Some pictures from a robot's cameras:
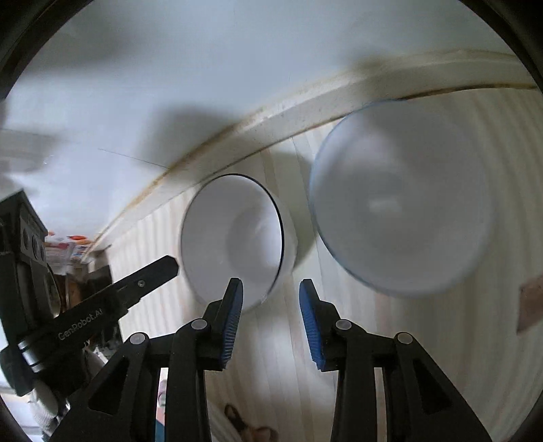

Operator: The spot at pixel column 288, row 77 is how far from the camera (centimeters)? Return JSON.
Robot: {"answer_cm": 14.7}
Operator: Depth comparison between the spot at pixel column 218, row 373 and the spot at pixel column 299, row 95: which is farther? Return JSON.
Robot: {"answer": "spot at pixel column 218, row 373"}
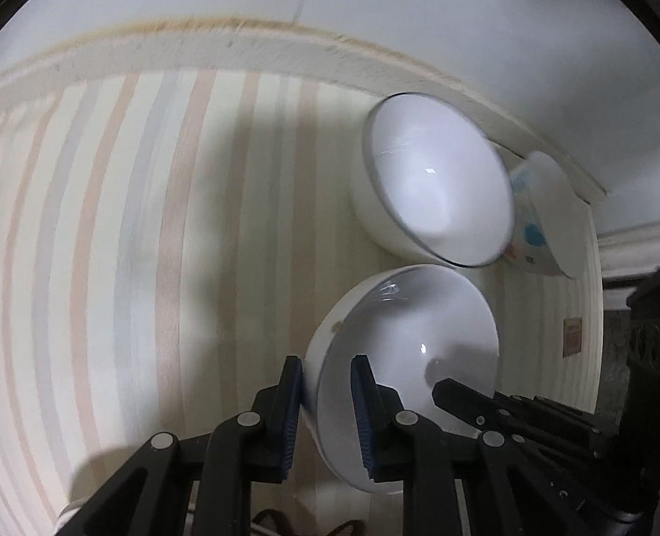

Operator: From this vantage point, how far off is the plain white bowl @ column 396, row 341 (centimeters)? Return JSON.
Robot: {"answer_cm": 15.3}
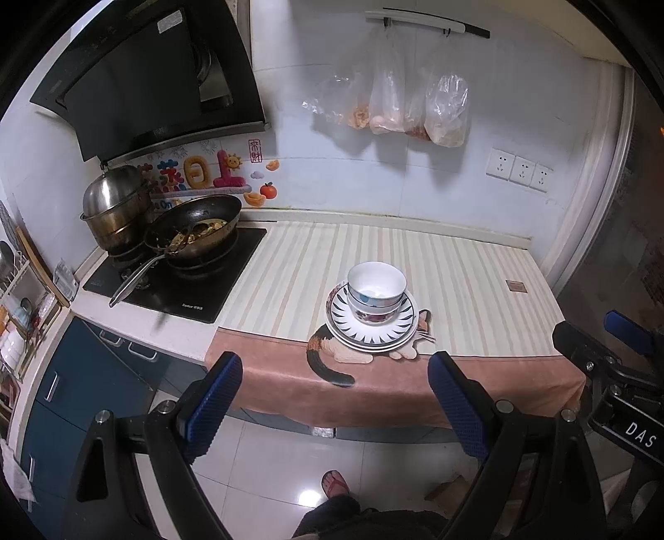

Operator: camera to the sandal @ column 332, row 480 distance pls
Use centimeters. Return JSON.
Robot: {"answer_cm": 86.3}
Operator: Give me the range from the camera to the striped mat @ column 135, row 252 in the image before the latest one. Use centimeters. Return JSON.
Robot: {"answer_cm": 14.2}
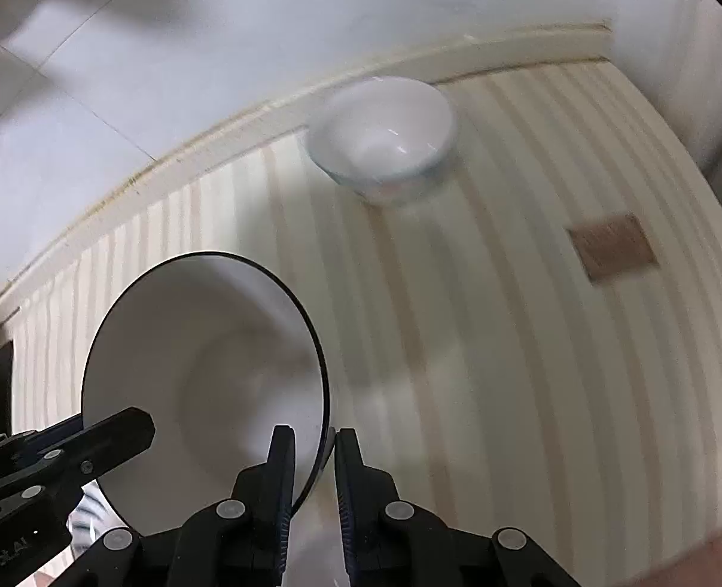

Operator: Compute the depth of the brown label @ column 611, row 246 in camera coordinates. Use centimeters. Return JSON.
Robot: {"answer_cm": 25.9}
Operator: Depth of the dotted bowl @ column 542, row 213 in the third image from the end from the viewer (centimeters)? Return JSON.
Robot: {"answer_cm": 17.0}
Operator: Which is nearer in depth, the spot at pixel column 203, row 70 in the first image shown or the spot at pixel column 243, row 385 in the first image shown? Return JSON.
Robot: {"answer": "spot at pixel column 203, row 70 in the first image shown"}
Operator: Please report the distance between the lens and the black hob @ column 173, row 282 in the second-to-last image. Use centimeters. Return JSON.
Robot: {"answer_cm": 65.2}
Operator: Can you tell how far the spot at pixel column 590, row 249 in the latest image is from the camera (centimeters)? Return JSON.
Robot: {"answer_cm": 26.3}
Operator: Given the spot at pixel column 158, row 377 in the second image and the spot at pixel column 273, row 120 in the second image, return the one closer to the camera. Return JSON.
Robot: {"answer": "spot at pixel column 158, row 377 in the second image"}
